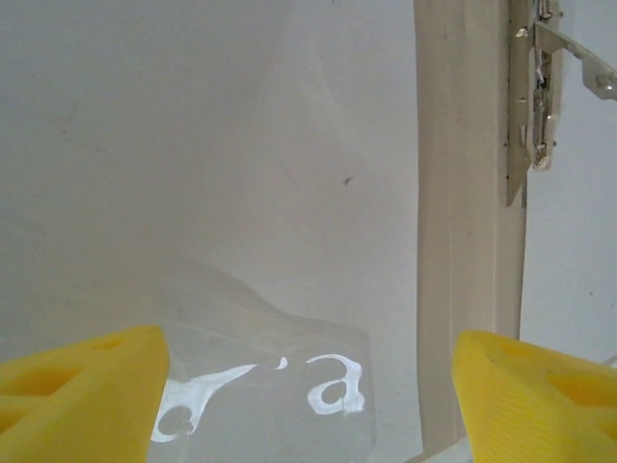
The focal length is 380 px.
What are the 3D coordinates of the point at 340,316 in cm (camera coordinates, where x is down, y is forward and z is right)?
(3.0, 13.2, 1.2)

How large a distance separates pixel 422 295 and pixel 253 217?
0.250 ft

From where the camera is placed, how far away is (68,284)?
0.10 metres

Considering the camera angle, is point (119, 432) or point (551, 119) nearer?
point (119, 432)

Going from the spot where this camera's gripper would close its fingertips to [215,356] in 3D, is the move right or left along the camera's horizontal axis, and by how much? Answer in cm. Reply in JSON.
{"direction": "left", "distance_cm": 2.9}

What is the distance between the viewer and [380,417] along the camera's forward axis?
14.8 centimetres

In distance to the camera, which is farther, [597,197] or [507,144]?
[597,197]

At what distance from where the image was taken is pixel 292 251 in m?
0.12

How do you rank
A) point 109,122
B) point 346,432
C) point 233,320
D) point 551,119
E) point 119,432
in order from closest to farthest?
point 119,432
point 109,122
point 233,320
point 346,432
point 551,119

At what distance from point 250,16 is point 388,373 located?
13.1 cm

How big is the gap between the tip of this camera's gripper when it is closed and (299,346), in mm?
33

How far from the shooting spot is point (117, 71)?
9.3 centimetres

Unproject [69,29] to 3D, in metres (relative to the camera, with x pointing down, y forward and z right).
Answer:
(-0.047, 0.087, -0.056)

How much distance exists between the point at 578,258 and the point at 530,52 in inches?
4.19

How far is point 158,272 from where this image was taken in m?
0.10

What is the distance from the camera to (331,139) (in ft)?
0.39

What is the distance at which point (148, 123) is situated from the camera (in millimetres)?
97

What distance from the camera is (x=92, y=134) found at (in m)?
0.09

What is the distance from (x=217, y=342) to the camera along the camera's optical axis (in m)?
0.11

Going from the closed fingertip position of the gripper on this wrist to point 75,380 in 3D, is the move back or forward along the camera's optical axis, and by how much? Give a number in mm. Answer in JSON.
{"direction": "back", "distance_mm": 30}

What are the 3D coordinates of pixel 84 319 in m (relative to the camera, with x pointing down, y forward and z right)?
(0.024, 0.098, -0.058)

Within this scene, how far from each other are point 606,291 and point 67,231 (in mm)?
256

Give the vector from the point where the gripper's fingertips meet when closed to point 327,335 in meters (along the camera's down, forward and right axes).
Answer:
(0.007, 0.036, 0.006)

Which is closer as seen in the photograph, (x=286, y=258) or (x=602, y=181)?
(x=286, y=258)

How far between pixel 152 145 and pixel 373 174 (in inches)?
2.76

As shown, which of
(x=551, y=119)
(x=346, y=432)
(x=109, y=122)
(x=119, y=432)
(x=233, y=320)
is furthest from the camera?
(x=551, y=119)
